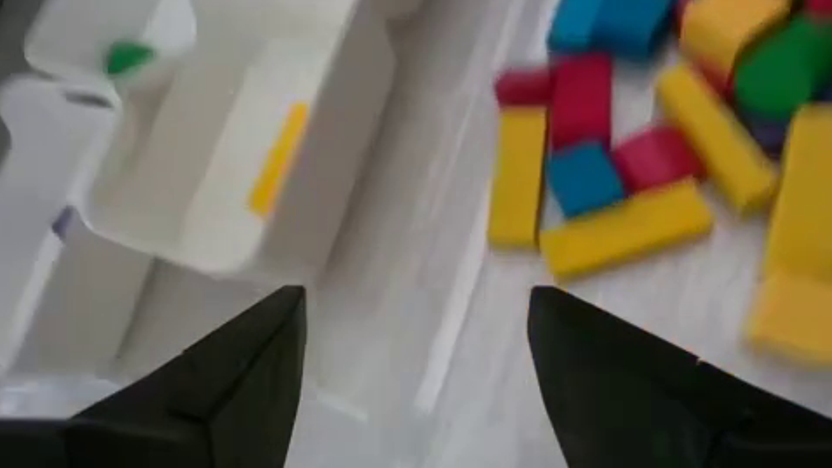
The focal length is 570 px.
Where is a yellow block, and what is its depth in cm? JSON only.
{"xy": [664, 218], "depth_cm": 26.7}
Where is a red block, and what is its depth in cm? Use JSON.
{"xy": [655, 159], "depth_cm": 27.7}
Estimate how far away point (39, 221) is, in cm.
46.3
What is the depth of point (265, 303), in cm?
9.9
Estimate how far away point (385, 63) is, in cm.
34.8
